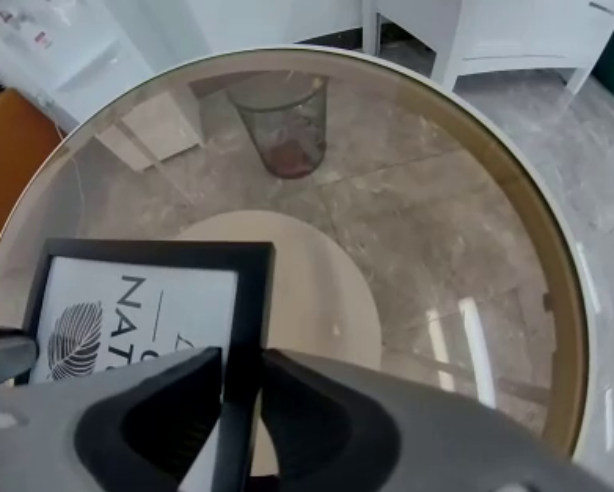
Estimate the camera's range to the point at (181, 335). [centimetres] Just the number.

11

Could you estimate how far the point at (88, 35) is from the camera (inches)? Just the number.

10

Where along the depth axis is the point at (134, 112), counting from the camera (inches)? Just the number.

8

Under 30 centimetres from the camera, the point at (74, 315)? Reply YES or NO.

YES.

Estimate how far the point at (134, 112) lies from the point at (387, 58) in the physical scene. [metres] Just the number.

0.99

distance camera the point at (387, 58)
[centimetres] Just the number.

80

